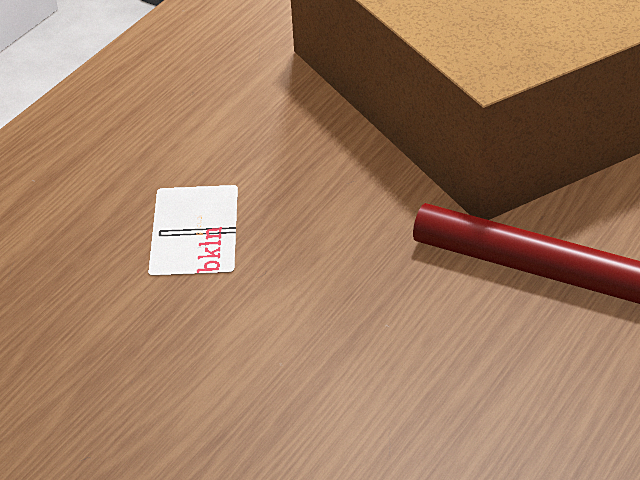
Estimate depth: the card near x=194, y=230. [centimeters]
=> It's roughly 98.0cm from the lens.
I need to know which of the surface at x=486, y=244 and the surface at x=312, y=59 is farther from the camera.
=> The surface at x=312, y=59 is farther.
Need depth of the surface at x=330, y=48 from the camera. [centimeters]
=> It's roughly 107.1cm from the lens.
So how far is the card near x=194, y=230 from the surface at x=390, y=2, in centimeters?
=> 19.9cm
